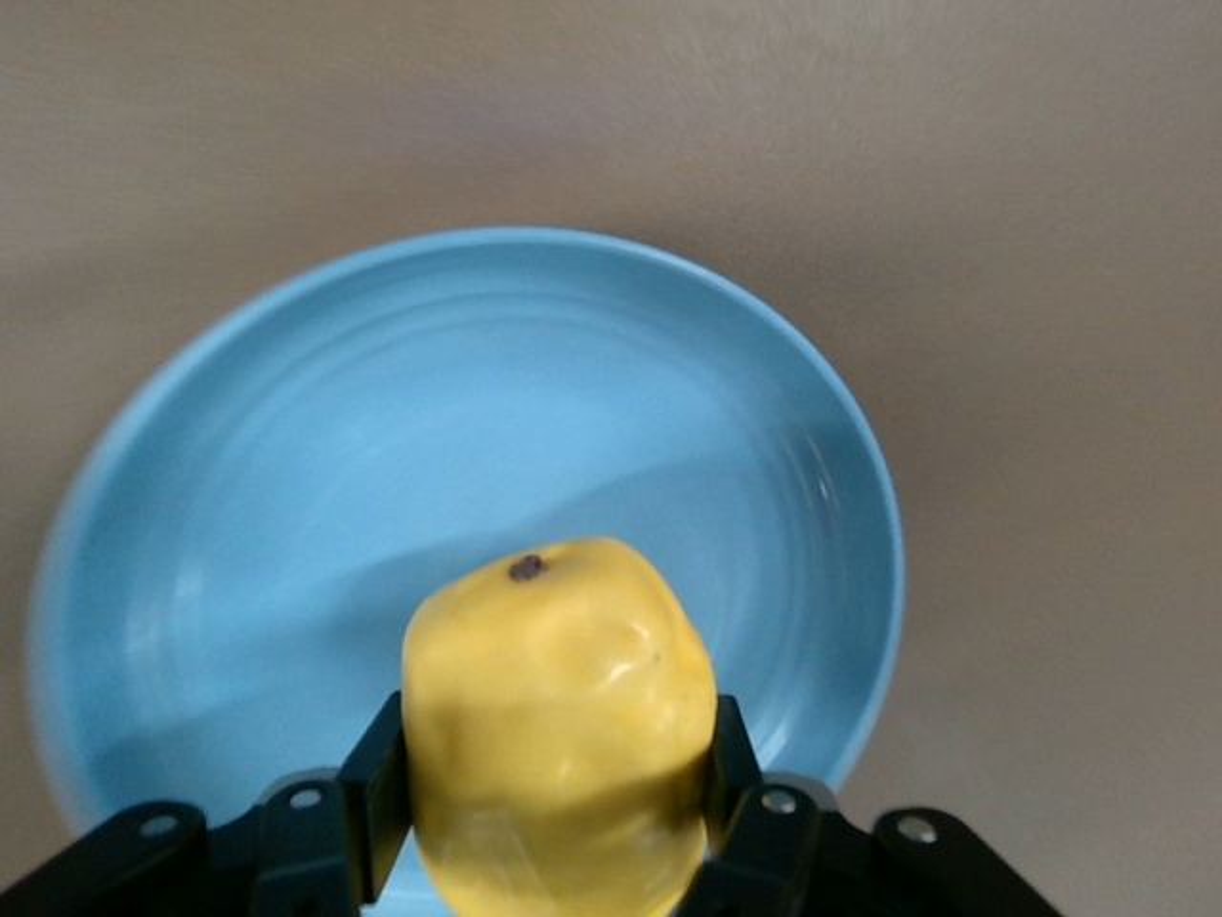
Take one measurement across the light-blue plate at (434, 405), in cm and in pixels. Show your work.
Real size ≈ 19.9 cm
Edges: (48, 543), (893, 493)
Apparent size = √((893 − 48)² + (543 − 493)²) = 846 px
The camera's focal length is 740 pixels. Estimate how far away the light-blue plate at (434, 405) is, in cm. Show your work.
Depth = focal length × real size ÷ apparent size = 740 × 19.9 ÷ 846 = 17.4 cm
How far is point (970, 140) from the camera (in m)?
0.19
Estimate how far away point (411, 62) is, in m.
0.15
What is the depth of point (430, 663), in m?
0.13
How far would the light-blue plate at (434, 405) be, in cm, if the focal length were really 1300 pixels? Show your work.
Depth = focal length × real size ÷ apparent size = 1300 × 19.9 ÷ 846 = 30.6 cm
